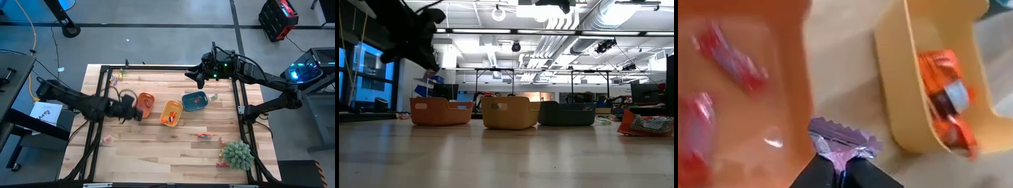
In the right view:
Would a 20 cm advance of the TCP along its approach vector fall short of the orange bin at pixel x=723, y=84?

No

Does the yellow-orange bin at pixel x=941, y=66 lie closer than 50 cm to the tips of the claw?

Yes

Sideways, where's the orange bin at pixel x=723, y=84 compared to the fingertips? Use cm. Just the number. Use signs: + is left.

8

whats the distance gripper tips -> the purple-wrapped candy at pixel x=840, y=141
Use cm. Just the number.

1

